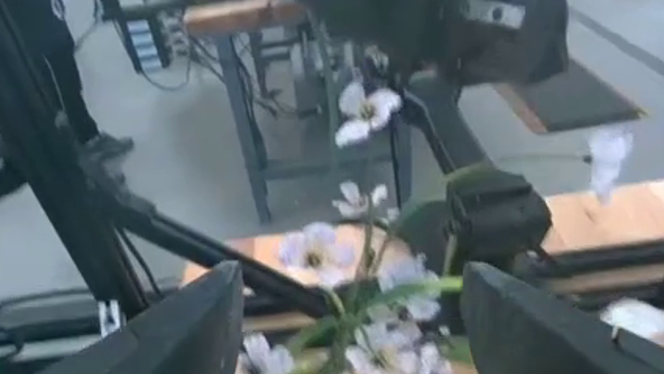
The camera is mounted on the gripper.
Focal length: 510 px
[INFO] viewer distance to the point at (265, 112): 2.3 m.
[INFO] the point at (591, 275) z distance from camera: 0.5 m.
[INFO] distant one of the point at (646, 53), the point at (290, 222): The point at (646, 53).
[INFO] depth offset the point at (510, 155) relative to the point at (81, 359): 2.2 m.
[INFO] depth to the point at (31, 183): 0.4 m.
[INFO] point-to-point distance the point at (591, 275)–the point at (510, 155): 1.7 m.
